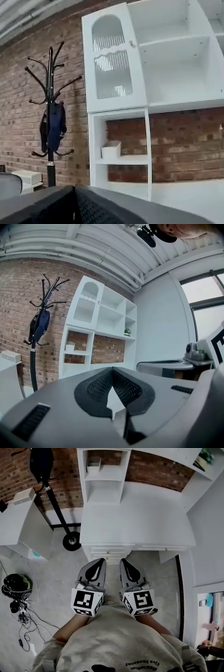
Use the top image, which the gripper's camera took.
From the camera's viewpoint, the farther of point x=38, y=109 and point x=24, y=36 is point x=24, y=36.
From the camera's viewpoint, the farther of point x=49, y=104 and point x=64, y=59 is point x=64, y=59.
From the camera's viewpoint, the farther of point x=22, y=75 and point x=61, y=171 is point x=22, y=75.
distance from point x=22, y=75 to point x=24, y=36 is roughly 2.0 feet
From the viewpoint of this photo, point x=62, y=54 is 4.1 feet away.
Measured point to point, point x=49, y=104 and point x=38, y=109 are 1.8 feet apart.
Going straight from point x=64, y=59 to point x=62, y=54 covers 0.2 feet.
